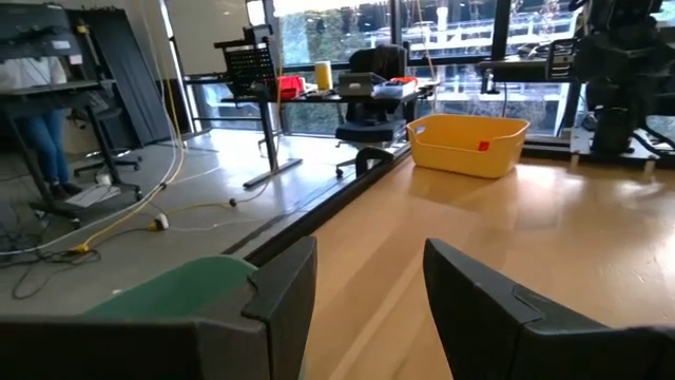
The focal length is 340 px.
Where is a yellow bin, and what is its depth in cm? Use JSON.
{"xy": [479, 133], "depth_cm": 70.0}
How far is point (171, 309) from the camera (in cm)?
28.0
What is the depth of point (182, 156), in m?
4.177
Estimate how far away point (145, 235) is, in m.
2.400
